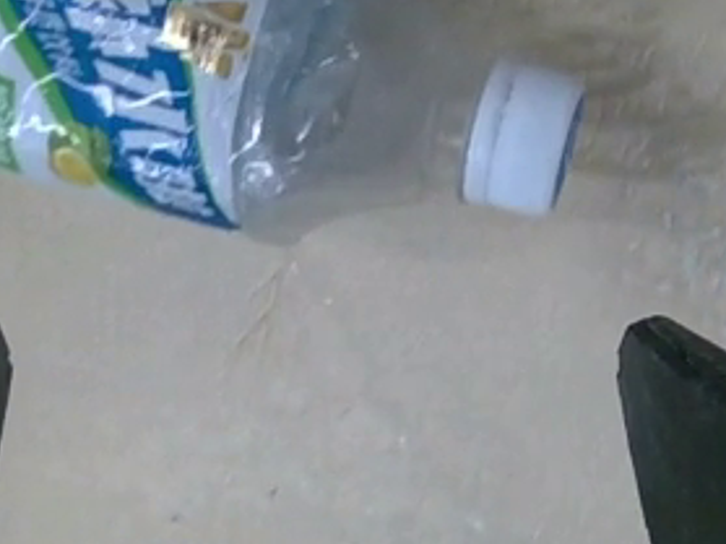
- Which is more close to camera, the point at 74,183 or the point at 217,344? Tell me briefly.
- Should be the point at 74,183.
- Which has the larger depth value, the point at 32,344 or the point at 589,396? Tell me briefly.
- That would be the point at 32,344.
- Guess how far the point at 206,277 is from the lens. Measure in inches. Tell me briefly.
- Roughly 11.8 inches.
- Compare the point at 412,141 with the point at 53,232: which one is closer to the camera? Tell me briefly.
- The point at 412,141 is closer.
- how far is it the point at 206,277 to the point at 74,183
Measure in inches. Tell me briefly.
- Roughly 2.7 inches.
